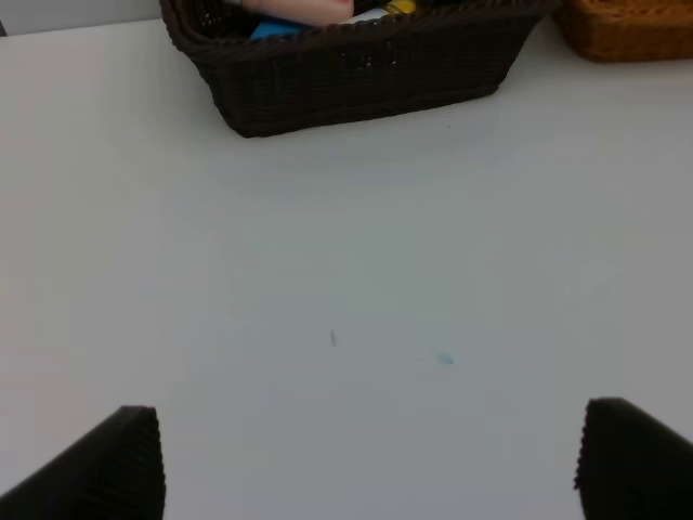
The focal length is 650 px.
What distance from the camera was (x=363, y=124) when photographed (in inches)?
21.24

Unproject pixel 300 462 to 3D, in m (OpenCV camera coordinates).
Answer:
(-0.030, 0.113, 0.375)

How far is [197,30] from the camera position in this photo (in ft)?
1.611

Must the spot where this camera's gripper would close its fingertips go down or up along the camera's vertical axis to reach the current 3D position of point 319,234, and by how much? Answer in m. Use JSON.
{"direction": "up", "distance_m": 0.052}

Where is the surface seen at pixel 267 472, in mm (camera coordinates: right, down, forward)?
(-47, 117, 371)

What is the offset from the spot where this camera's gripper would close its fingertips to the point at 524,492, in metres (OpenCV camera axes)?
(0.092, 0.096, 0.244)

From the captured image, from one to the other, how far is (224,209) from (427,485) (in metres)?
0.241

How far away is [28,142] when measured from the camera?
512 millimetres

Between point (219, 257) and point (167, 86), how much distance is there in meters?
0.186

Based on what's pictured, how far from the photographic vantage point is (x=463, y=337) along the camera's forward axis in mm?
427

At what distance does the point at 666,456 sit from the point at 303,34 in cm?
40.2

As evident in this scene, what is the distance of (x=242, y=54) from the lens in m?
0.435

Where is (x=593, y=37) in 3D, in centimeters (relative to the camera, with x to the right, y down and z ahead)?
(20.7, -19.4, 56.7)

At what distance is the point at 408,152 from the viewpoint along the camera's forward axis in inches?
20.64

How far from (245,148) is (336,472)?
0.872 ft

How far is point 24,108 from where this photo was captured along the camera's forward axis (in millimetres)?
533

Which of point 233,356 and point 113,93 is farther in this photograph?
point 113,93

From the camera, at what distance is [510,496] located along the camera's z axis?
0.366 metres

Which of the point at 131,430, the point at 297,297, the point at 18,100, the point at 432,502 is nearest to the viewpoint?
the point at 131,430

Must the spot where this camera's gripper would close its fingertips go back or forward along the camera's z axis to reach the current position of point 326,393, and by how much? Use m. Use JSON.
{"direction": "forward", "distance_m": 0.277}

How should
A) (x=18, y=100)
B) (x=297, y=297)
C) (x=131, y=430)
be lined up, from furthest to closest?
(x=18, y=100), (x=297, y=297), (x=131, y=430)

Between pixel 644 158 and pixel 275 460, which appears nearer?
pixel 275 460

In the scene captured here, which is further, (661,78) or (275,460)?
(661,78)

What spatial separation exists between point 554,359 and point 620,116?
25.0cm

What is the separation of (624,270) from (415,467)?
0.210m

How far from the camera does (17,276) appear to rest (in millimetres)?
443

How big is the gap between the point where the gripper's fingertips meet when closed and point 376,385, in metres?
0.284
